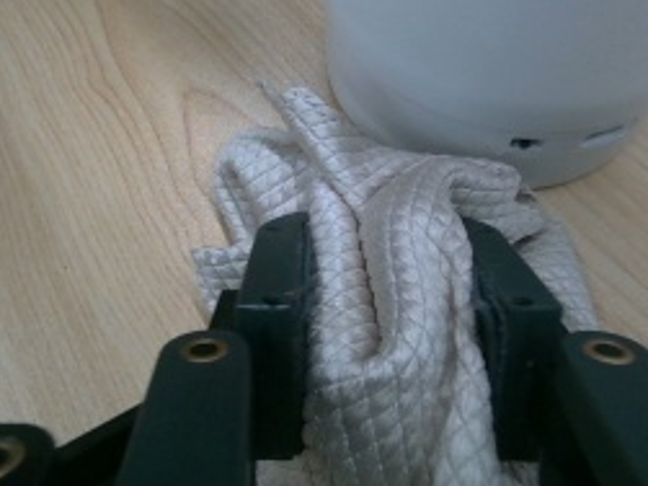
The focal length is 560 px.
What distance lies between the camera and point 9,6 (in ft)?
0.518

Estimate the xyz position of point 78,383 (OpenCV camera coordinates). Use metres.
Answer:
(-0.049, 0.028, 0.112)

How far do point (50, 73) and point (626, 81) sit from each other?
0.446 ft

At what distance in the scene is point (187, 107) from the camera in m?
0.141

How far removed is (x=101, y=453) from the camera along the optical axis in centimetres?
6.5

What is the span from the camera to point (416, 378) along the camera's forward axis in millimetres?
73

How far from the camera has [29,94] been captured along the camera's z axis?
0.471ft

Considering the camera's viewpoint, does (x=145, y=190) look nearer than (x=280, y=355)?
No

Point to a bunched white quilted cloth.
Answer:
(388,252)

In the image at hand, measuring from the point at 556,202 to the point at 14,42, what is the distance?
0.148 meters

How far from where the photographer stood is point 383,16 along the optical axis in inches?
4.02

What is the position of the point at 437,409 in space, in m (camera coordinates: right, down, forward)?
(0.015, 0.022, 0.075)

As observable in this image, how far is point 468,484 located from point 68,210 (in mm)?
103

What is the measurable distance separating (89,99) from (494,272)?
11.3 centimetres

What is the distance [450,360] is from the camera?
0.078 m

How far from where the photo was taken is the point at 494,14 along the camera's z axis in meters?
0.088

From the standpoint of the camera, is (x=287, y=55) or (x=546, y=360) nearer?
(x=546, y=360)

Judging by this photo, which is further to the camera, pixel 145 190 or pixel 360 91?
pixel 145 190
